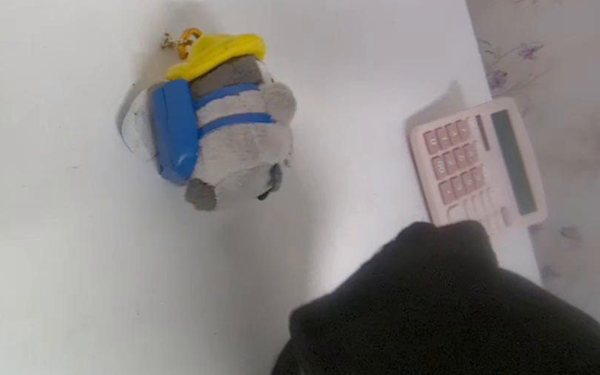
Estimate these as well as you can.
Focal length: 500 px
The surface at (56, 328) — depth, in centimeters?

20.0

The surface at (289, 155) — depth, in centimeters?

25.7

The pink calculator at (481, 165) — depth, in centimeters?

55.0

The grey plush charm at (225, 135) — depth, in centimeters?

24.0

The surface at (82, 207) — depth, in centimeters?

22.1

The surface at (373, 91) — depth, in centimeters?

46.8

